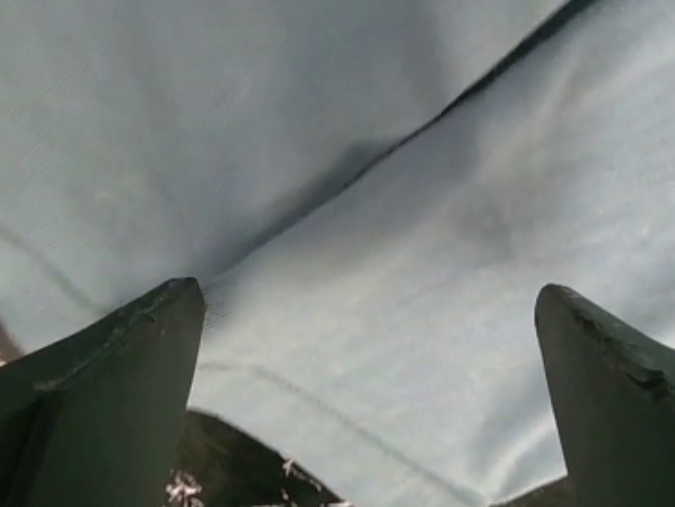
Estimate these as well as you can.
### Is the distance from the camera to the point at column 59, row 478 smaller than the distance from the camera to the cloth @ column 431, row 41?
yep

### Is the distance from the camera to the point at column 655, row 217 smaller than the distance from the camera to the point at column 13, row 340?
yep

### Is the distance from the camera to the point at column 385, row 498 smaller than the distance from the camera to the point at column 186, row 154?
nope

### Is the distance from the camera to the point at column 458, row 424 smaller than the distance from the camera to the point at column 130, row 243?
nope

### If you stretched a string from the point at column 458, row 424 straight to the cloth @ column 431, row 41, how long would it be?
It comes to 12 centimeters.

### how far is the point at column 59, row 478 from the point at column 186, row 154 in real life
~8 centimeters

